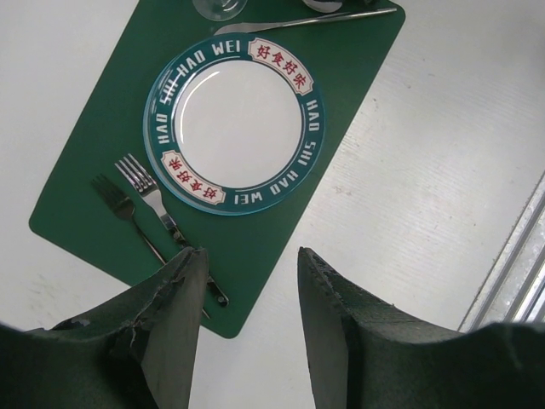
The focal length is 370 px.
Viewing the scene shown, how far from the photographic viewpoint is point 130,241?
17.68 inches

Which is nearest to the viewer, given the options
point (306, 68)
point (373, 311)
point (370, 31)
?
point (373, 311)

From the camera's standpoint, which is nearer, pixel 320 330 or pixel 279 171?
pixel 320 330

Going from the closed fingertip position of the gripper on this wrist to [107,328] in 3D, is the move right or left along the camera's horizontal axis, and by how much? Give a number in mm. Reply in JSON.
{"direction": "left", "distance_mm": 21}

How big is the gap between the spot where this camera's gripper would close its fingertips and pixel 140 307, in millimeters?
70

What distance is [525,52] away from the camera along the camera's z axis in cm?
45.0

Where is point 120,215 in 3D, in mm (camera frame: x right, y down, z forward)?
(-189, 13, 448)

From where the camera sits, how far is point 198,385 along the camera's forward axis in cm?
45.1

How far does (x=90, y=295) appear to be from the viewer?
449 mm

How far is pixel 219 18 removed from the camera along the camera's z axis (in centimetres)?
44.8

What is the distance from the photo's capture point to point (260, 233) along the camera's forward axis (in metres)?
0.450

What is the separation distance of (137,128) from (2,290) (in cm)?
27.2

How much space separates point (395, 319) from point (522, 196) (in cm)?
46.2

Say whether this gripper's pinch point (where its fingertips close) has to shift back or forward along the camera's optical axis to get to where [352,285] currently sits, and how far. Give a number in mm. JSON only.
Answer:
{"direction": "back", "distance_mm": 45}

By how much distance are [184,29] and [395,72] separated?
0.262 meters

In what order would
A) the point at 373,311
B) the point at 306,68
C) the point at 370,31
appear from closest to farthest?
the point at 373,311, the point at 306,68, the point at 370,31

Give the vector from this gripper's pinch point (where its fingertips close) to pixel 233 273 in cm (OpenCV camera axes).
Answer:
(-3.8, 6.4, 30.1)

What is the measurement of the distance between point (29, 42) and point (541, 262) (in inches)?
27.08

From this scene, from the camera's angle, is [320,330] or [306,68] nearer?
[320,330]

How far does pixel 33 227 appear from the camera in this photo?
44.9 cm

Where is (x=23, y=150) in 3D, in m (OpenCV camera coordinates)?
(-0.318, -0.069, 0.451)

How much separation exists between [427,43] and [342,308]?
456 millimetres

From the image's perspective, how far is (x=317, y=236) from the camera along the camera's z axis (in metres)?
0.450

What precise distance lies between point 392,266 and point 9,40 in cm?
55.6

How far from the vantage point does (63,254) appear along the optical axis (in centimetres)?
45.0

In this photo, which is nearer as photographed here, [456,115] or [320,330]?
[320,330]

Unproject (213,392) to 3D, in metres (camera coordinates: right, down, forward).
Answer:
(-0.074, 0.233, 0.451)
